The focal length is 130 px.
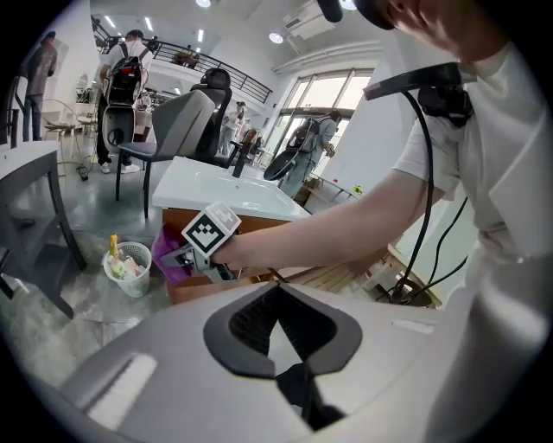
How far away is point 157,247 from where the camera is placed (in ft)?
0.730

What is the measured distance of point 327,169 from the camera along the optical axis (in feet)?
9.357

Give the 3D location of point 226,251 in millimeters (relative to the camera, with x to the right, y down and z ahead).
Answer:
(-91, 61, 232)

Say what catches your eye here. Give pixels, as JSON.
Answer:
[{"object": "white mesh bin", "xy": [128, 268]}]

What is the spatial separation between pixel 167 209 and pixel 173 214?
0.063 ft

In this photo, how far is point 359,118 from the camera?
2.223 metres

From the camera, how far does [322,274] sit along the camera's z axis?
4.803 ft

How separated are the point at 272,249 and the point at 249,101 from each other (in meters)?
6.745

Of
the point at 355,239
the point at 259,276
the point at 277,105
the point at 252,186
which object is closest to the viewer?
the point at 355,239

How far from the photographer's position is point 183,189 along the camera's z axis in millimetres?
313

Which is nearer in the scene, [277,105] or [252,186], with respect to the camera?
[252,186]

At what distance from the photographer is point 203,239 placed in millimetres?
198

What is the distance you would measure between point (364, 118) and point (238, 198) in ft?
11.355

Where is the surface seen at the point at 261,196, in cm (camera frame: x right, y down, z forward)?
(-6.4, -9.9, 58.1)

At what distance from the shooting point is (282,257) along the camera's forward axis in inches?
9.13

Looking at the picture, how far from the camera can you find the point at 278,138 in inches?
185.47

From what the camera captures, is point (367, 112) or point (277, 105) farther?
point (277, 105)

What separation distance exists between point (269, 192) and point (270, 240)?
513 millimetres
